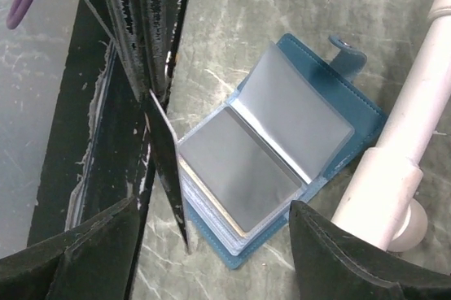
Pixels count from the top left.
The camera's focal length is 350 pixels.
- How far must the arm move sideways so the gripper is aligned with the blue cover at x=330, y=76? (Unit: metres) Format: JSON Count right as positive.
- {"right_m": 0.079}
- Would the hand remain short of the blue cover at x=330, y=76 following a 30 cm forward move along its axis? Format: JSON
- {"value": false}
